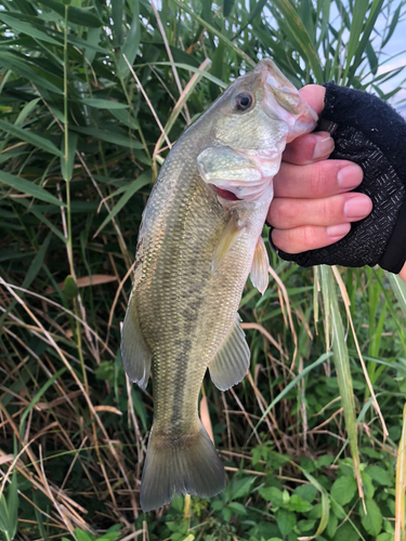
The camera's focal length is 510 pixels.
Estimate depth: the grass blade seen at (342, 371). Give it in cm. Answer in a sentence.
The grass blade seen at (342, 371) sits 34.7cm from the camera.
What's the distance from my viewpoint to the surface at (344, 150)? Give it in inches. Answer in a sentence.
The surface at (344, 150) is at a depth of 11.4in.
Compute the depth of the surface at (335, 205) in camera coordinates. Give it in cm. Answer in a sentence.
From the lens, the surface at (335, 205) is about 29.4cm away.
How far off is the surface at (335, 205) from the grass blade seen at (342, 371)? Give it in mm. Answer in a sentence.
The actual distance between the grass blade seen at (342, 371) and the surface at (335, 205) is close to 120mm.
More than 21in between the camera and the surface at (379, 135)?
No
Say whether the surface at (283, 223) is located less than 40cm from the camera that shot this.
Yes
